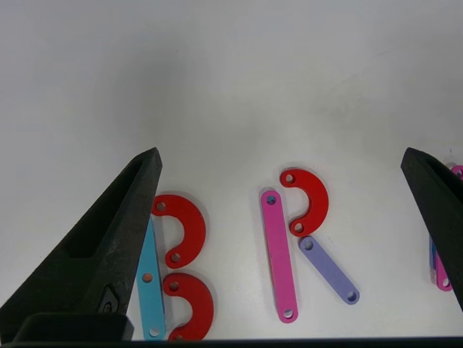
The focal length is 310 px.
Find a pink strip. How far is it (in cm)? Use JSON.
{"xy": [274, 223], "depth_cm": 30.6}
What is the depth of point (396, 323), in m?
0.329
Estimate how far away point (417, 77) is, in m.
0.346
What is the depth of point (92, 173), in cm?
29.5
